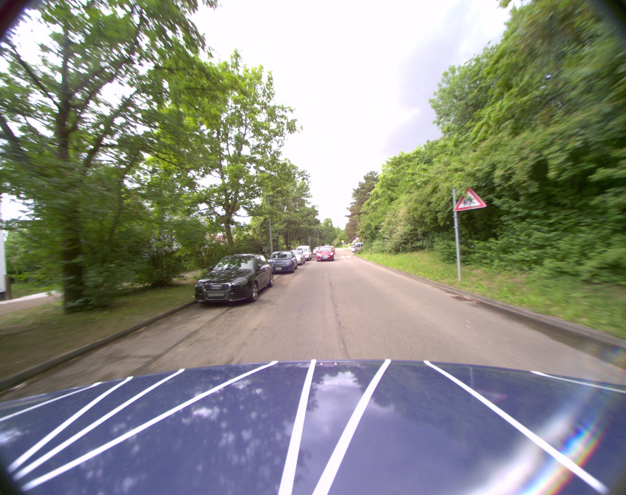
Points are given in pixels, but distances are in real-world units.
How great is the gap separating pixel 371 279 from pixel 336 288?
256cm

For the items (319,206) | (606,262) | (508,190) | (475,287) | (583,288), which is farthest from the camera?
(319,206)

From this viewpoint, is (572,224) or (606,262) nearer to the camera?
(606,262)

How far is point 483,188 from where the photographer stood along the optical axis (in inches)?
275

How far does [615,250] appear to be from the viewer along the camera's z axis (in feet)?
14.4

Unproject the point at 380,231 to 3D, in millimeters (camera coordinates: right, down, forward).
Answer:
(6543, -1847, 21812)

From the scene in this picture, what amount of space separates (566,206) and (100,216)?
421 inches

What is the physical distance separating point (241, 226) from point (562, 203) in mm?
18420

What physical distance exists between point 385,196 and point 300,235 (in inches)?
722

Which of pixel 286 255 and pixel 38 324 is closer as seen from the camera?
pixel 38 324

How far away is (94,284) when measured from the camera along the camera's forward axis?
4524mm

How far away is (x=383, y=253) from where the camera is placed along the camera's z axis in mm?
21119

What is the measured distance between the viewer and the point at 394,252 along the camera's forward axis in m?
17.5

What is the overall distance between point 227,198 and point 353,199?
42.1 metres

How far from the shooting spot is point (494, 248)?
718cm

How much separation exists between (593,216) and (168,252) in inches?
487

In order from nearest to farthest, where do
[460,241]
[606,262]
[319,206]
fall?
[606,262], [460,241], [319,206]

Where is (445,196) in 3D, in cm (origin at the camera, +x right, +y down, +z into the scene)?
(463, -189, 777)

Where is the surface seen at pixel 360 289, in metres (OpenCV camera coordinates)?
(1.79, 1.52, 8.56)

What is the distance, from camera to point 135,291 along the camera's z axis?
8773 mm

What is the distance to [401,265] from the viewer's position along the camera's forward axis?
1265cm

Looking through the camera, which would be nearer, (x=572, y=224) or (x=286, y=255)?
(x=572, y=224)

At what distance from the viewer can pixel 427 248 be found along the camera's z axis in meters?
13.6
